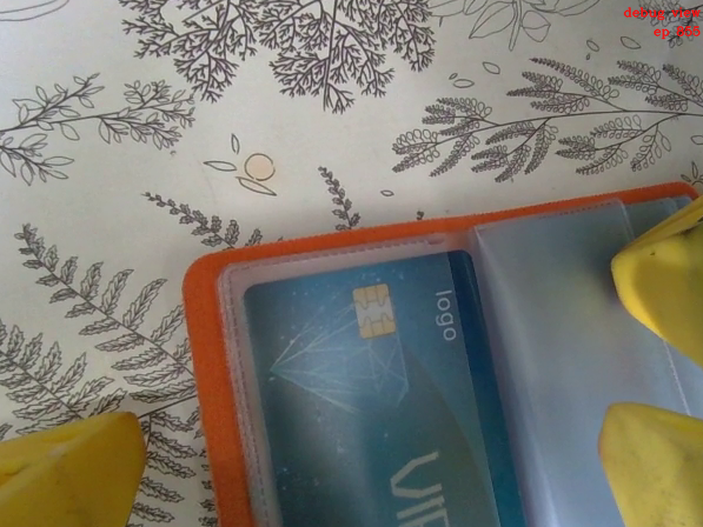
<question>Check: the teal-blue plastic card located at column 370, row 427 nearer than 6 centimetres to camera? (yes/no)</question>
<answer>no</answer>
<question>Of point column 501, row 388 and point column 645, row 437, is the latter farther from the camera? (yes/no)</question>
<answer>no</answer>
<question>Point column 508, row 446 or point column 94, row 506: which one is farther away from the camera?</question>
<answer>point column 508, row 446</answer>
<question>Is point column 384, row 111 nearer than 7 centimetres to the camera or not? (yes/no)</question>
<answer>no</answer>
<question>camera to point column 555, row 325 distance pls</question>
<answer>11.2 centimetres</answer>
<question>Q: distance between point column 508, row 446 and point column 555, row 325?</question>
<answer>3.1 centimetres</answer>
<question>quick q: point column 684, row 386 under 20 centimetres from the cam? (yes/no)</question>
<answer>yes</answer>
